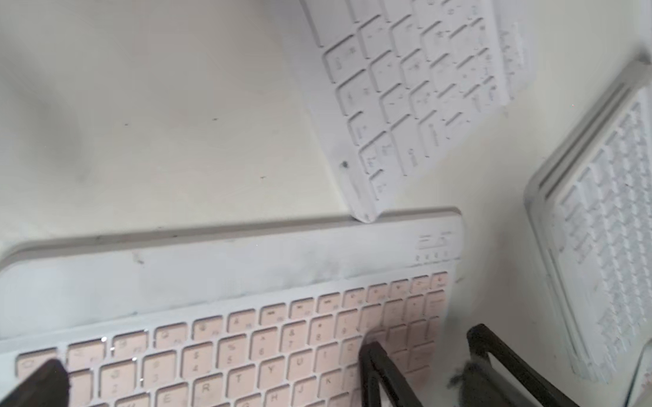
[INFO] farther item, the point at <65, 137> vs the point at <376, 9>: the point at <376, 9>
[INFO] estimated depth of the point at <565, 359>: 42.8 cm
[INFO] the point at <483, 307> depth: 31.6 cm
[INFO] the point at <416, 263> depth (from camera): 25.5 cm
[INFO] lens-to-point at <514, 336> distance: 35.6 cm
[INFO] the point at <638, 243>–the point at <514, 336> distance: 14.4 cm
[INFO] lens-to-point at <638, 243> distance: 39.8 cm
[INFO] Euclidean the point at <65, 137>–the point at <376, 9>: 14.1 cm
